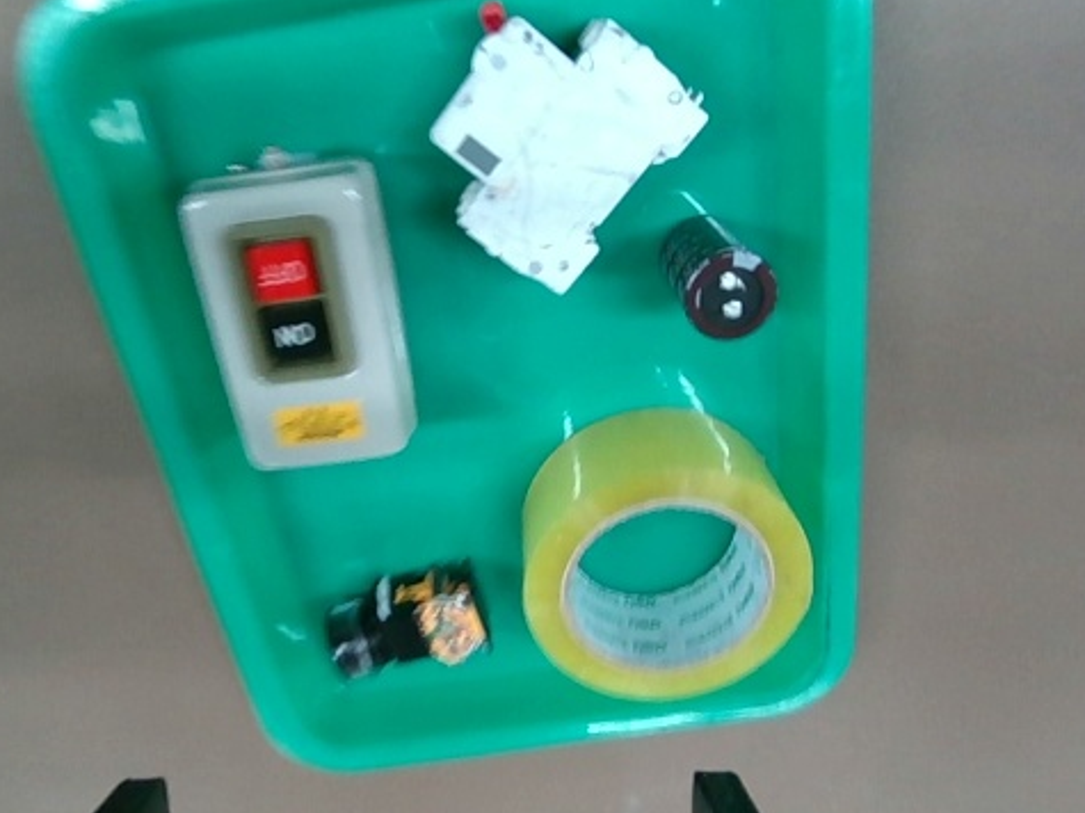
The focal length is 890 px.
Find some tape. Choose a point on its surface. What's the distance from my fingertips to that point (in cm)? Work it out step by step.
Where the fingertips would meet: at (435, 792), depth ~ 16.4 cm
Tape: at (690, 640), depth ~ 36.8 cm
Ahead = object depth - fingertip depth = 36.8 - 16.4 = 20.4 cm
Right of the fingertips ~ 9.3 cm
Down from the fingertips ~ 1.4 cm
Total distance = sqrt(ahead**2 + right**2 + down**2) = sqrt(20.4**2 + 9.3**2 + 1.4**2) = 22.5 cm
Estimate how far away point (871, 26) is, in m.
0.27
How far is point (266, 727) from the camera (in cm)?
39.4
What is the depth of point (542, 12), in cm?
28.7
